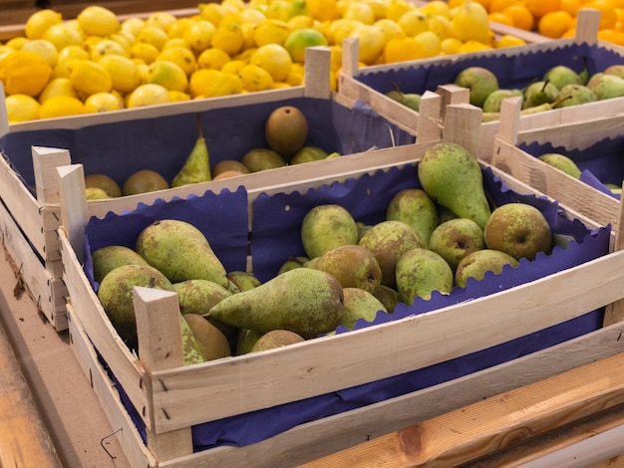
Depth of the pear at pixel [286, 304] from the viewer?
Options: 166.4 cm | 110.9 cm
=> 110.9 cm
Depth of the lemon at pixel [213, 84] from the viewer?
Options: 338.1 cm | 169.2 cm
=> 169.2 cm
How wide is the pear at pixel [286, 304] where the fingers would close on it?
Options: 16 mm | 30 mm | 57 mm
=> 57 mm
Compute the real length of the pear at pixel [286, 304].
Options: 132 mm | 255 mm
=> 132 mm
